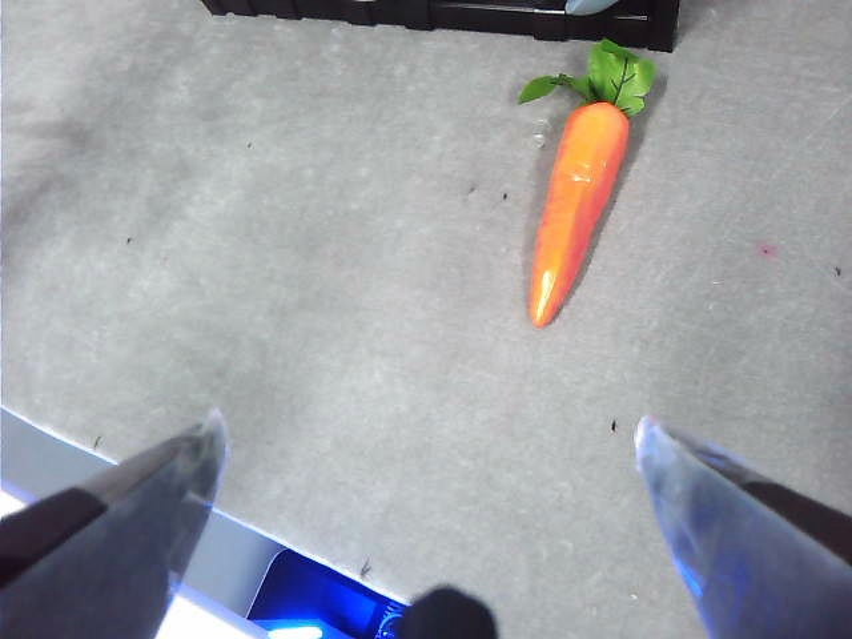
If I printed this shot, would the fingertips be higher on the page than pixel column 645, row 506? yes
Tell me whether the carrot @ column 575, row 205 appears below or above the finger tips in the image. above
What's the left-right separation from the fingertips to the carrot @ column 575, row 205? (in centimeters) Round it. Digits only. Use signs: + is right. +8
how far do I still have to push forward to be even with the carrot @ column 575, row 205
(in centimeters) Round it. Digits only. 23
